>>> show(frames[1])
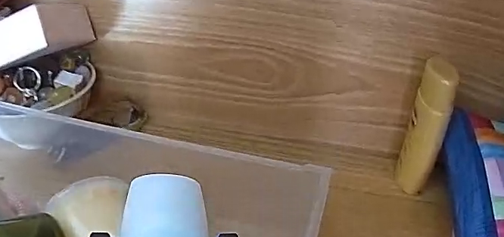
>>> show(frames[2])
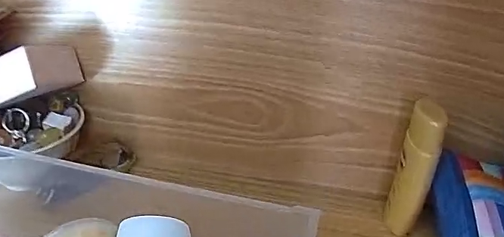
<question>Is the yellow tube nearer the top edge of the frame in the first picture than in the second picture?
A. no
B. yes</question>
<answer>B</answer>
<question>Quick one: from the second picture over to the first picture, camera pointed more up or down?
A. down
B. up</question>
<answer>A</answer>
